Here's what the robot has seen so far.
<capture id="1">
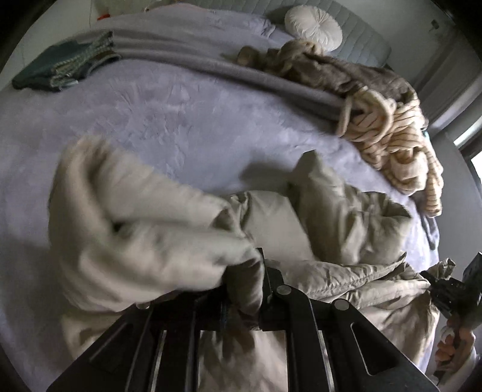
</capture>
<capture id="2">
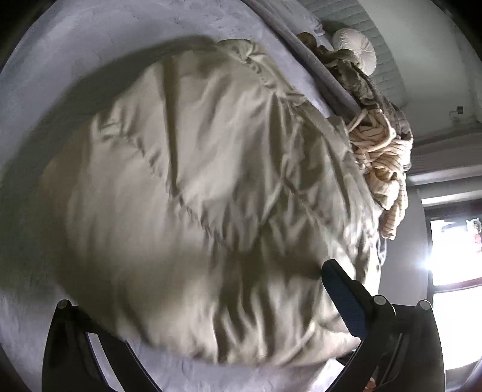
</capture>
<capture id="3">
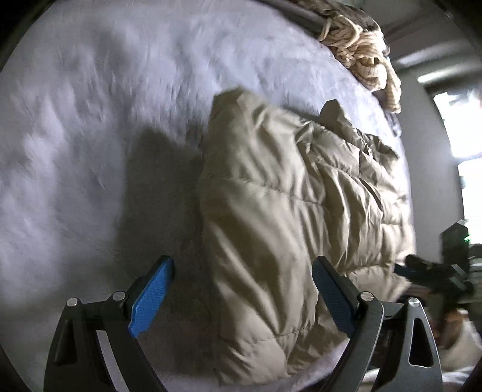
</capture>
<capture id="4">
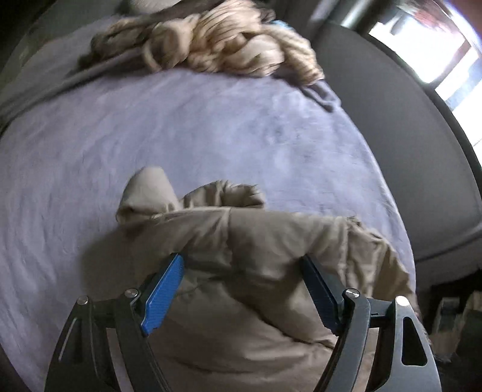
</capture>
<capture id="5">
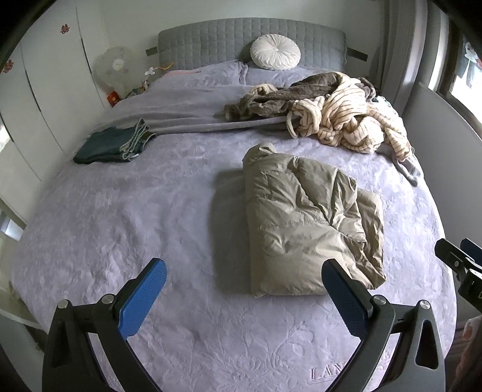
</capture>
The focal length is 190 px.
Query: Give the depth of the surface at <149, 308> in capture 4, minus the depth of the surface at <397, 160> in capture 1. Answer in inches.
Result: -12.0 inches
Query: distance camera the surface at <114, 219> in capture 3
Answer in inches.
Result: 4.6 inches
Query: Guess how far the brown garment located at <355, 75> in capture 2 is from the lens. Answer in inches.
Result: 11.9 inches
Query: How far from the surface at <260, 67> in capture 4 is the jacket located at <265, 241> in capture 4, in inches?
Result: 20.2 inches
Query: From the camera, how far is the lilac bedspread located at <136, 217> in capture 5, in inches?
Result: 18.0 inches
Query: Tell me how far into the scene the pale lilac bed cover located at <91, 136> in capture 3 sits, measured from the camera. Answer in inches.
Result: 4.3 inches
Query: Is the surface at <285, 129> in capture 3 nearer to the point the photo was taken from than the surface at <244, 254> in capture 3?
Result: No
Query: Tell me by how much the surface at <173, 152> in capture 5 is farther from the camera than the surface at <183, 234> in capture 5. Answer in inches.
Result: 7.1 inches
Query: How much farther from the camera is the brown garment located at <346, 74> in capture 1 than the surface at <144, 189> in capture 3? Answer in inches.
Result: 5.4 inches
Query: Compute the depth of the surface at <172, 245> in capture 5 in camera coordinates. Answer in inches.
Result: 16.5 inches
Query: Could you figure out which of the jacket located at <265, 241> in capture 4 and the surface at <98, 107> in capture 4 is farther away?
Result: The surface at <98, 107> in capture 4
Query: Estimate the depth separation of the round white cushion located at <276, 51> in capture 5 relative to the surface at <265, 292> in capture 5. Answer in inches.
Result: 27.4 inches
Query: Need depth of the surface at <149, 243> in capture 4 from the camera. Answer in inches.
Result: 4.7 inches
